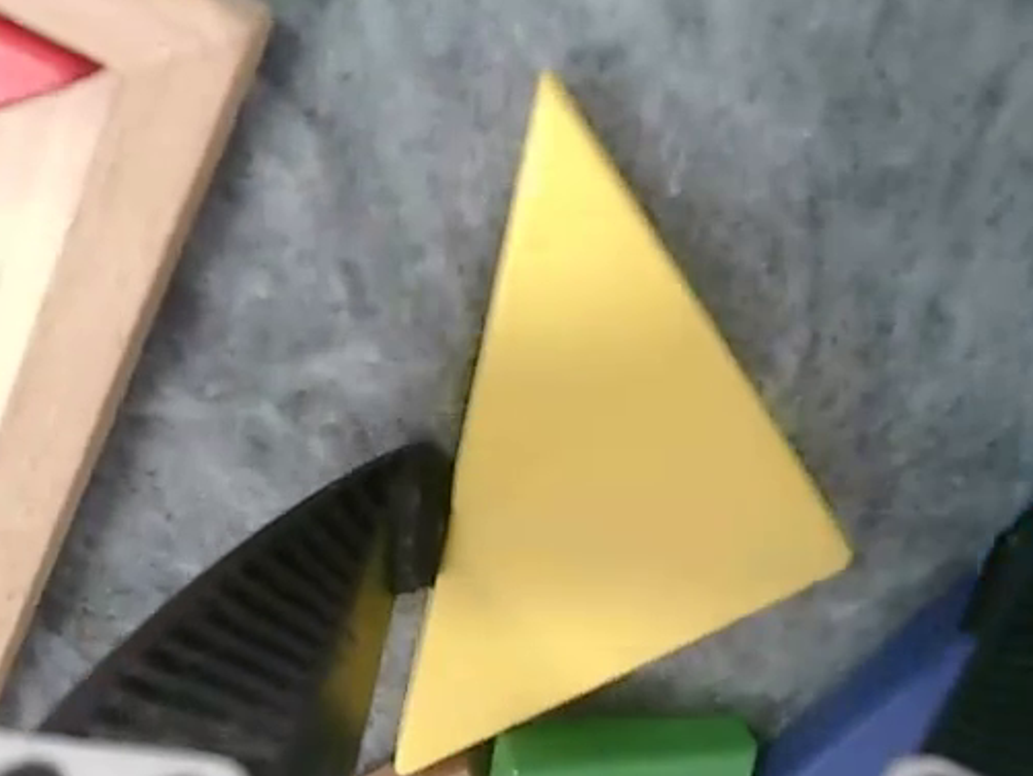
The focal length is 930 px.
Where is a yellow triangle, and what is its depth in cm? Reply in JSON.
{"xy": [636, 511], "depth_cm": 10.9}
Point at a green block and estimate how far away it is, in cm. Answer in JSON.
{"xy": [558, 764], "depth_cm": 12.2}
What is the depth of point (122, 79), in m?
0.085
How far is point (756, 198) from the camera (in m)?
0.099
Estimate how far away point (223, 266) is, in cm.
10.3
